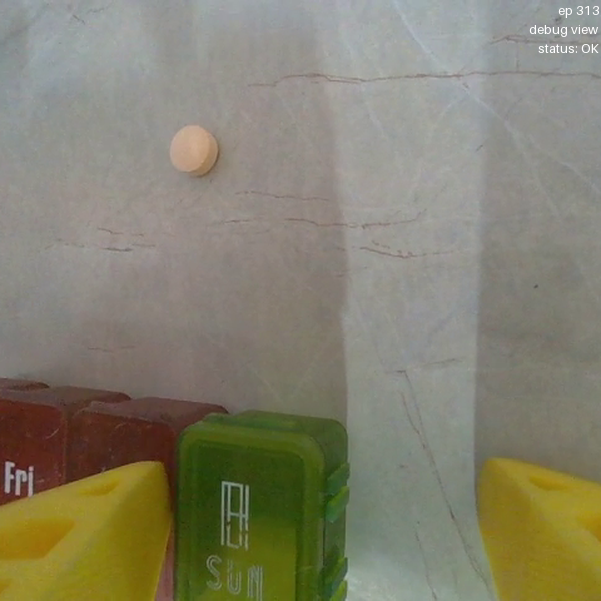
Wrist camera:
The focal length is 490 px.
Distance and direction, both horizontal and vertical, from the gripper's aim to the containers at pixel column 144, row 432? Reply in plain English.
Aligning the claw with the containers at pixel column 144, row 432 in the tool frame takes 34 millimeters to the left and 9 millimeters up.
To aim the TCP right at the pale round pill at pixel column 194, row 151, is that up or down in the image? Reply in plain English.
In the wrist camera frame, the gripper points at the pale round pill at pixel column 194, row 151 by going up.
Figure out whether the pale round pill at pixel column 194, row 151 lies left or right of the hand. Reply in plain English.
Relative to the end effector, the pale round pill at pixel column 194, row 151 falls on the left.
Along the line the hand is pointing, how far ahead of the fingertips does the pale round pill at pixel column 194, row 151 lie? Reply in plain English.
Along where the gripper points, the separation between its tips and the pale round pill at pixel column 194, row 151 is 52 millimeters.
